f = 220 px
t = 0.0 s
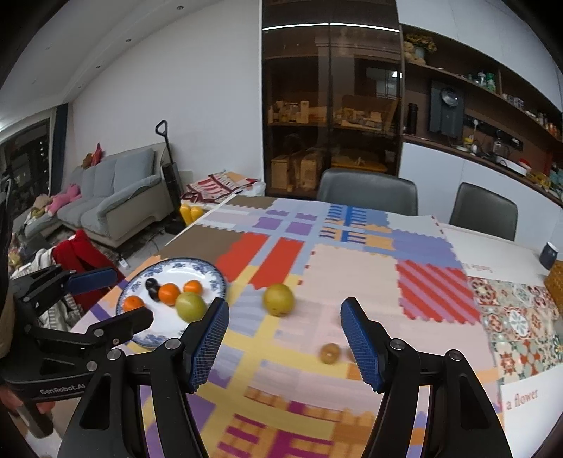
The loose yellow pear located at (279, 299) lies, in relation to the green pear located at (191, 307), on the right side of it in the image.
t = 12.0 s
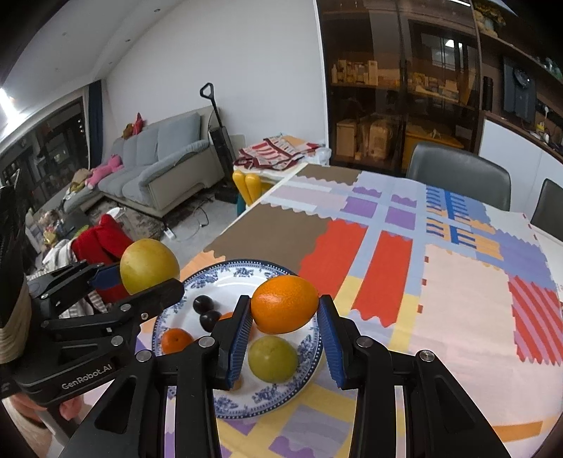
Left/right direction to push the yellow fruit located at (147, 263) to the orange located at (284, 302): right.
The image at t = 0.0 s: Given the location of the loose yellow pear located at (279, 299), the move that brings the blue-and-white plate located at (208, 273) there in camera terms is 5.4 in right, 0.9 in down and 3.5 in back.
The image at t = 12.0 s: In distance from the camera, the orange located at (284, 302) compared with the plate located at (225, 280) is closer.
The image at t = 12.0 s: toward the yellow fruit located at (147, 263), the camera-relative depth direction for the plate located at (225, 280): closer
